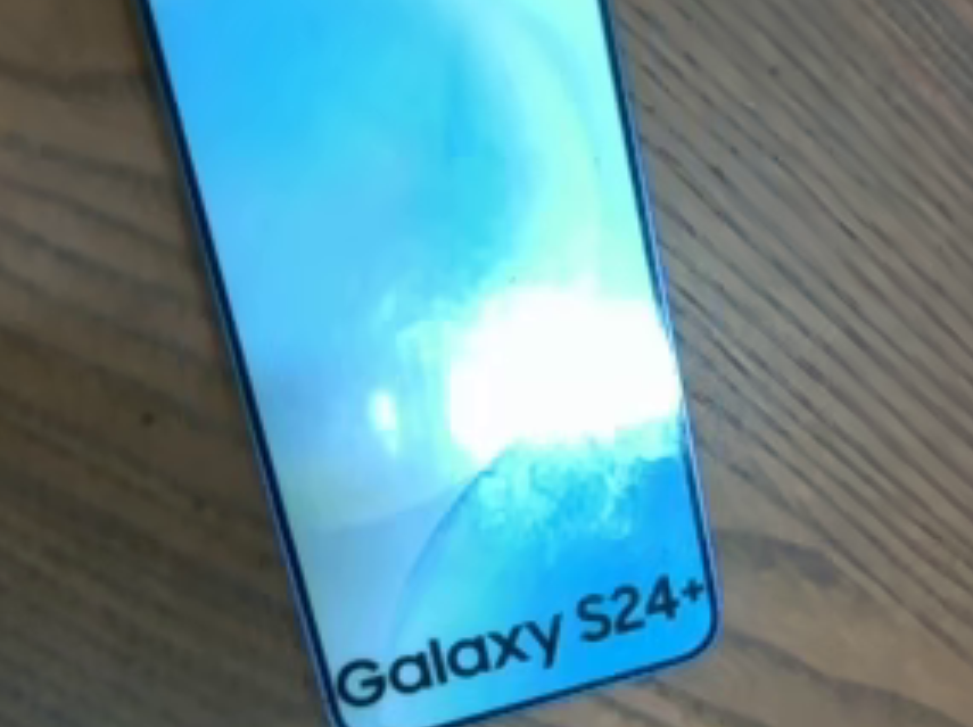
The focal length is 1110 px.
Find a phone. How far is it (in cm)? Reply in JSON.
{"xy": [377, 15], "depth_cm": 18.1}
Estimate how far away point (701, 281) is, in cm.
20.9
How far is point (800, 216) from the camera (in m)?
0.209
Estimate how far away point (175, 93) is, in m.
0.179
